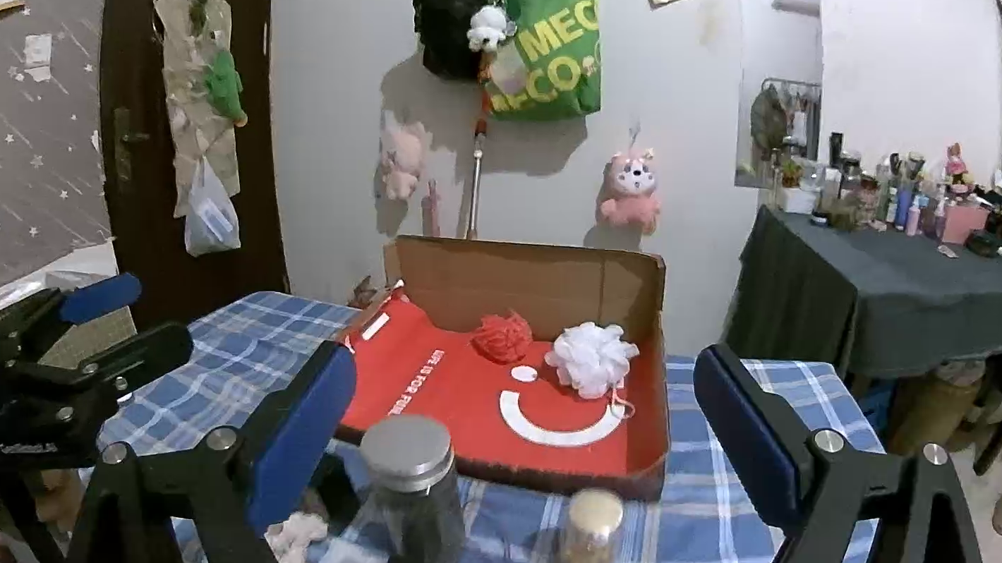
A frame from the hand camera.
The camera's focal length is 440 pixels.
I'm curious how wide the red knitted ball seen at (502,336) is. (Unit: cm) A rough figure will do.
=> My estimate is 7 cm.
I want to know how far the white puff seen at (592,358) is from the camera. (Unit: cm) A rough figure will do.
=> Close to 47 cm.
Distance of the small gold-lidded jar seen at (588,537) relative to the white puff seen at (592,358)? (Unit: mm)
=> Looks like 254 mm.
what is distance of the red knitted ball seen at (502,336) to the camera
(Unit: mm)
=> Roughly 521 mm.
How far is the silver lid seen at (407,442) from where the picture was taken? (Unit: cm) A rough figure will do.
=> 24 cm from the camera.
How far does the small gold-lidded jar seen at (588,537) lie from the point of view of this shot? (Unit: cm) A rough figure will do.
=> Depth: 22 cm.
